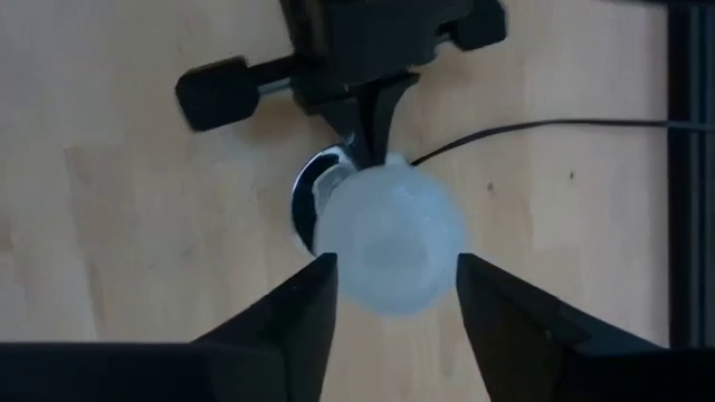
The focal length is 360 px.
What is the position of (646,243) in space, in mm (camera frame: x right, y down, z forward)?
(251, 36, 316)

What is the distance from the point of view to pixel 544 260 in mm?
306

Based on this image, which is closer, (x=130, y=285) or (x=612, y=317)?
(x=130, y=285)

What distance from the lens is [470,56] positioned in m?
0.281

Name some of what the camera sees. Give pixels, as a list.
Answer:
- lightbulb [390, 241]

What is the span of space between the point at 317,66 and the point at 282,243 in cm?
13.7

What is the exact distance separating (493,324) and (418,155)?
8.36 inches

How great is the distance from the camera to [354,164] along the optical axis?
9.67 inches

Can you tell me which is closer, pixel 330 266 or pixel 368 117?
pixel 330 266

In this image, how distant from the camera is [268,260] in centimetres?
27.6

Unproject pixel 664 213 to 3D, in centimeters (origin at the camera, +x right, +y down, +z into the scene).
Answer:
(26.3, 0.9, 31.1)

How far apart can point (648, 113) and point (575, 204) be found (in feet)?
0.317

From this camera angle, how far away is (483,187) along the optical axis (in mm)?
293

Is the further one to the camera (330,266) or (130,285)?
(130,285)

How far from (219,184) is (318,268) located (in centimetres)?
20.0

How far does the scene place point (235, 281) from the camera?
0.901ft

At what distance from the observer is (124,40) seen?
0.253 m

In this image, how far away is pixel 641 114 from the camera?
30.0 centimetres
